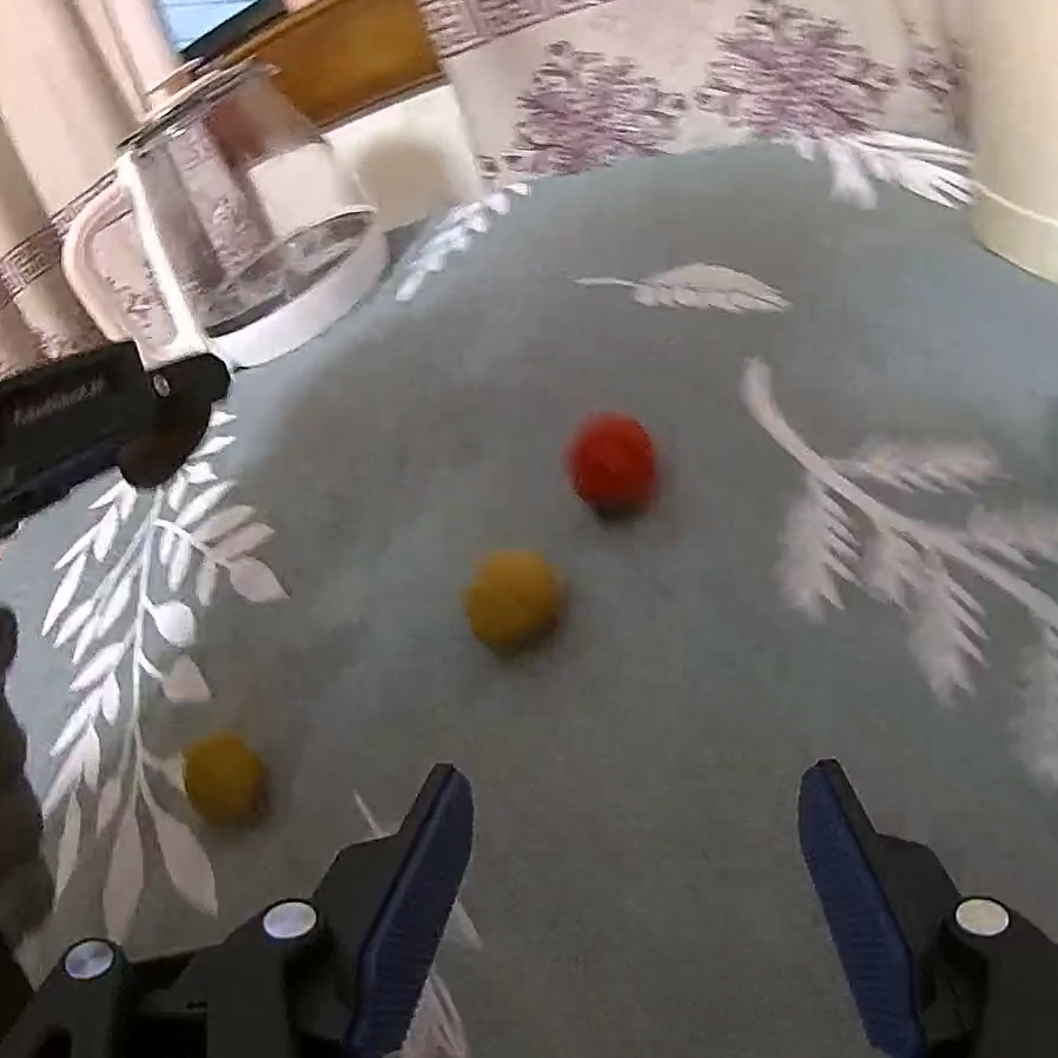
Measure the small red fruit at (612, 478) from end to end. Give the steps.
Actual size ≈ 3.1 cm
Edges: (612, 414), (612, 515)
Apparent size = 515 - 414 = 101 px
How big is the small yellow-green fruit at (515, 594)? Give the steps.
Actual size ≈ 2.9 cm
Edges: (490, 647), (537, 552)
Apparent size = sqrt((537 - 490)^2 + (647 - 552)^2) = 106 px
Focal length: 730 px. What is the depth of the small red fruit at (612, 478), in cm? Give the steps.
Depth = focal length * actual size / apparent size = 730 * 3.1 / 101 = 22.4 cm
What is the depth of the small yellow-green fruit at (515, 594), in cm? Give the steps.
Depth = focal length * actual size / apparent size = 730 * 2.9 / 106 = 20.0 cm
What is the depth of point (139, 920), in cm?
16.8
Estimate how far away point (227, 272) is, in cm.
37.5
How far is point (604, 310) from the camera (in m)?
0.308
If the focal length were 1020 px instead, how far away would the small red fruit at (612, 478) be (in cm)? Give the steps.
Depth = focal length * actual size / apparent size = 1020 * 3.1 / 101 = 31.3 cm
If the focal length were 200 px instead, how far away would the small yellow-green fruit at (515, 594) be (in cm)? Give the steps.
Depth = focal length * actual size / apparent size = 200 * 2.9 / 106 = 5.5 cm
